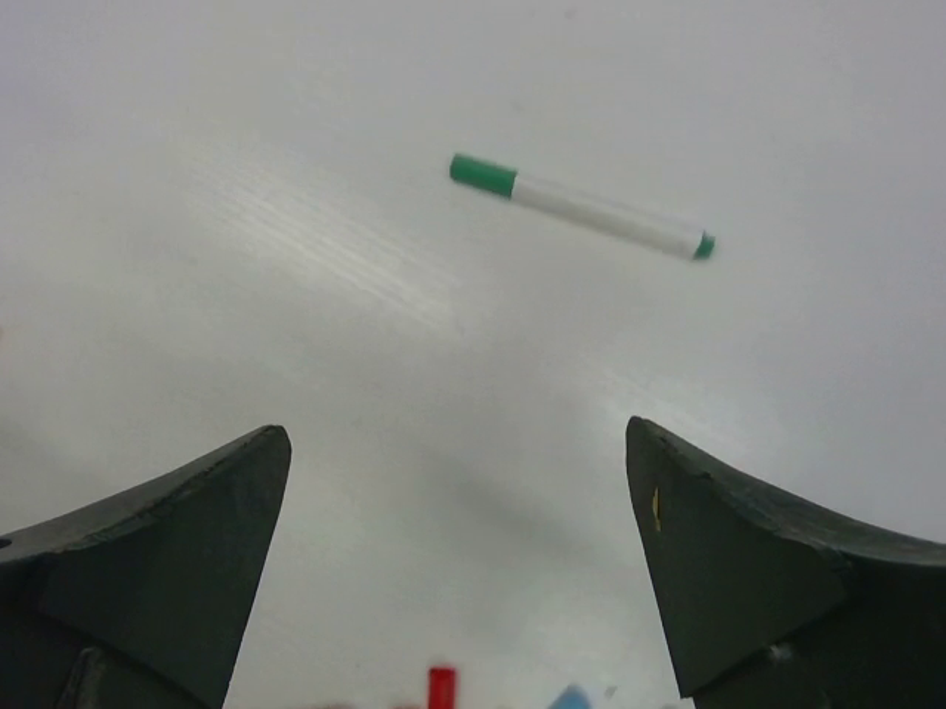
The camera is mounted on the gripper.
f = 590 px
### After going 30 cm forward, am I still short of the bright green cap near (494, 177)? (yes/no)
No.

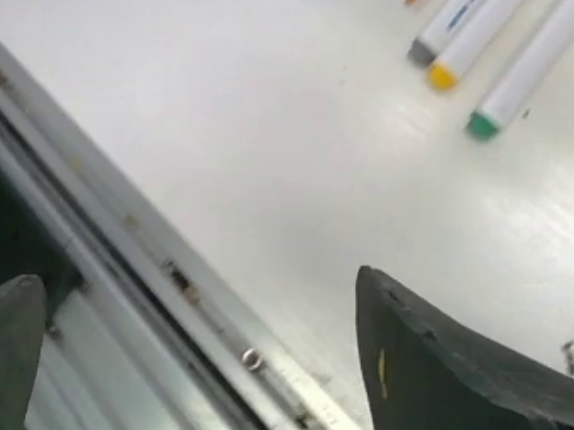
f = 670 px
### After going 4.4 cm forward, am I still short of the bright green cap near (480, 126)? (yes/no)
Yes.

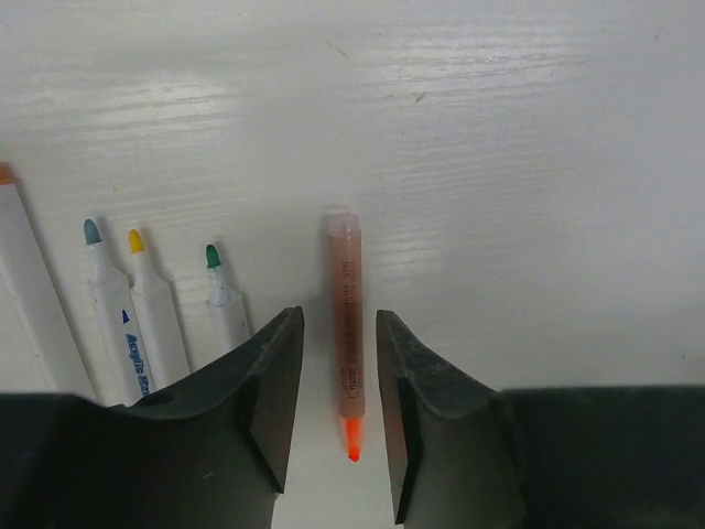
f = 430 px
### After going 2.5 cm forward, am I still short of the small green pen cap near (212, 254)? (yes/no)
No.

